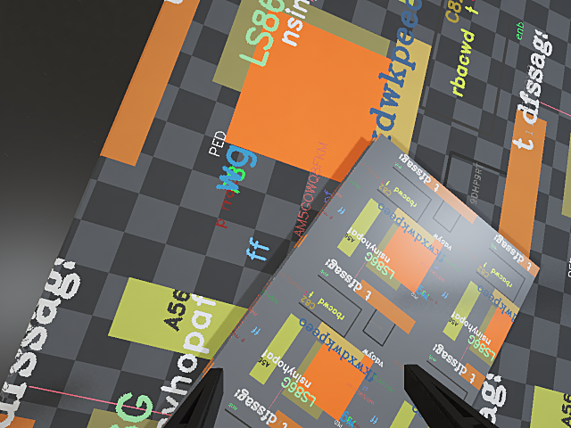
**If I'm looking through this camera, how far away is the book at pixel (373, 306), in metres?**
0.202 metres.

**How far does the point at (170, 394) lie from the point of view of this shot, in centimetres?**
18.0 centimetres.

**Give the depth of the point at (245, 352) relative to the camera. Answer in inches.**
7.2 inches.

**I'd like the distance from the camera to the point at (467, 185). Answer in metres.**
0.241 metres.

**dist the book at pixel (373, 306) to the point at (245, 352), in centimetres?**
7.9 centimetres.

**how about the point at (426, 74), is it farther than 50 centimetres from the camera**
No.

